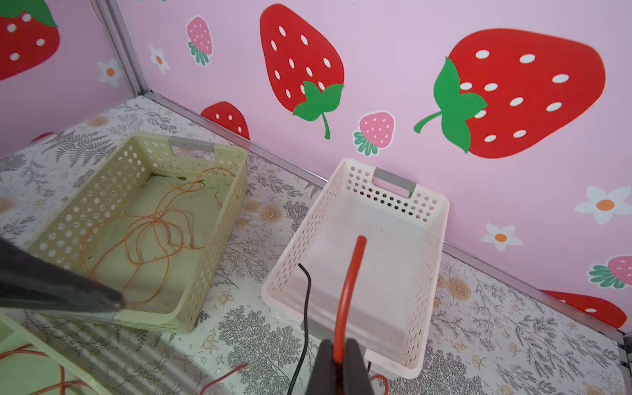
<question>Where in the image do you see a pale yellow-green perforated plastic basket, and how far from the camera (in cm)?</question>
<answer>(224,220), 43.7 centimeters</answer>
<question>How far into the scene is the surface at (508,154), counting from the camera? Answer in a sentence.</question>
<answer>The depth of the surface at (508,154) is 38.1 centimeters.</answer>
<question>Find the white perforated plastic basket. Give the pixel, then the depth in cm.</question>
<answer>(432,212), 49.3 centimeters</answer>
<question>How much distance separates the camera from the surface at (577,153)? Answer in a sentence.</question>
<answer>The surface at (577,153) lies at roughly 33.3 centimeters from the camera.</answer>
